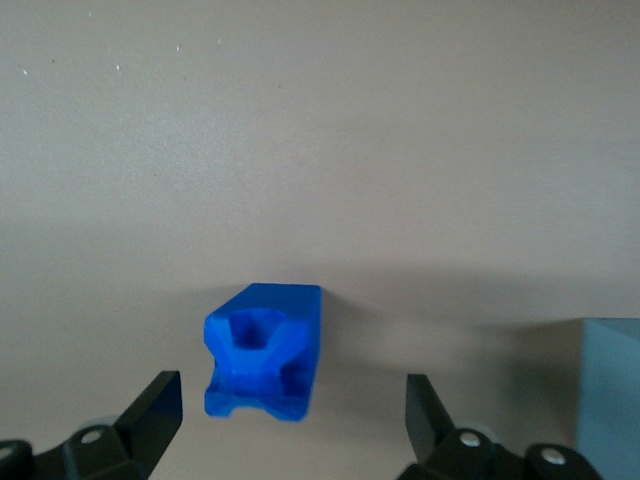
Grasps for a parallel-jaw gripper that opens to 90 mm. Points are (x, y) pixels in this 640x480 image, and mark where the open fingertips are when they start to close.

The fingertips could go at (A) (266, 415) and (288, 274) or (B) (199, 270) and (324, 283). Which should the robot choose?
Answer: A

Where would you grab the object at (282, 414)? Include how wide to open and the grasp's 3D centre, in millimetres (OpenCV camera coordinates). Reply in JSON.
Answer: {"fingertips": [[194, 347], [335, 349]], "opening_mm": 69, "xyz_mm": [-29, 52, 186]}

